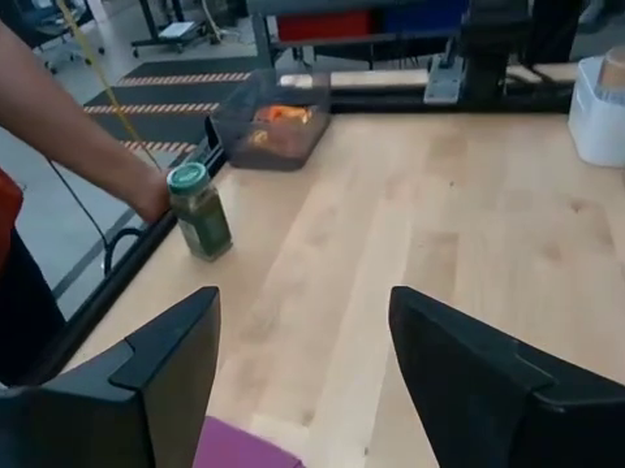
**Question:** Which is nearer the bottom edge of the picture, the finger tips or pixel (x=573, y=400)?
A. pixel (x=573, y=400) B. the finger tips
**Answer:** A

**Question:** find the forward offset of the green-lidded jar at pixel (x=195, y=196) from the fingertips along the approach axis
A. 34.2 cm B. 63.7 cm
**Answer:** A

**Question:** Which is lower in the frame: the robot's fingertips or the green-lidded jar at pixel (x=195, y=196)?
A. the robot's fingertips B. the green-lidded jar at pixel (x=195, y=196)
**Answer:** A

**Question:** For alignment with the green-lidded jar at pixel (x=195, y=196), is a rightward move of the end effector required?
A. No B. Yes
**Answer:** A

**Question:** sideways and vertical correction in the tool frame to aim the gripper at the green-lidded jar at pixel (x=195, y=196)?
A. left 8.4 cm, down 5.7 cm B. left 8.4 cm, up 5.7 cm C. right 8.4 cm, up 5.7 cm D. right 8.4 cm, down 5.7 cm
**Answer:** A

